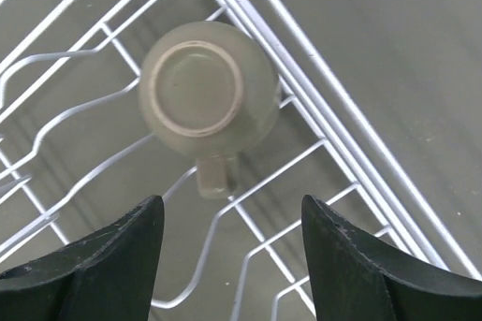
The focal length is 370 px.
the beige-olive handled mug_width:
2.3in
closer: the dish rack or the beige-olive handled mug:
The beige-olive handled mug
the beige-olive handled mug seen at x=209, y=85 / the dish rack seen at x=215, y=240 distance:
4.9in
